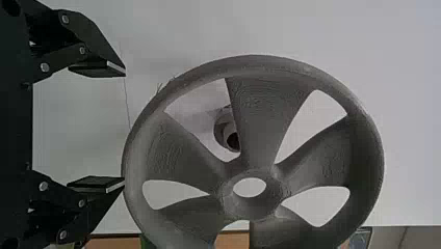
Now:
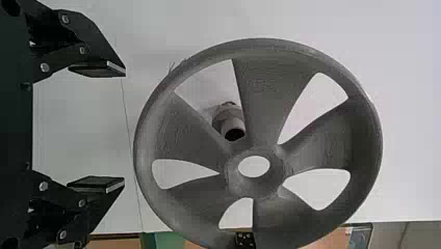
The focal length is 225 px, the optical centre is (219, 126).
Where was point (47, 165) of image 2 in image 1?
[47, 165]
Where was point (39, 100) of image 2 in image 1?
[40, 100]
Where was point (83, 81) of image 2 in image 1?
[84, 80]
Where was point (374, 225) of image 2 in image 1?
[374, 228]
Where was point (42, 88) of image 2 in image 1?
[41, 88]
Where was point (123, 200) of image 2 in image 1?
[122, 201]
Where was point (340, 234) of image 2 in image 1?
hidden
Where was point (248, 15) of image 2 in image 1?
[250, 18]
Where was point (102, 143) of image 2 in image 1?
[102, 144]
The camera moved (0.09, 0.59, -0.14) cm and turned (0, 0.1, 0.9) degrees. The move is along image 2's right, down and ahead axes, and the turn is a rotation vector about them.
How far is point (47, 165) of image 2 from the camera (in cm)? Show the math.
Match in image 1: (47, 165)
Lens distortion: small
With the camera's turn undone = (47, 165) rotated by (0, -0.1, -0.9) degrees = (47, 168)
Disparity in y = 168 − 165 = 3 px, too small to triangulate
Depth by eye ≈ 45.6 cm
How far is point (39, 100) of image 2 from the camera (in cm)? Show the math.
Match in image 1: (40, 100)
Lens distortion: small
With the camera's turn undone = (40, 100) rotated by (0, -0.1, -0.9) degrees = (39, 103)
Disparity in y = 103 − 100 = 3 px, too small to triangulate
Depth by eye ≈ 41.1 cm
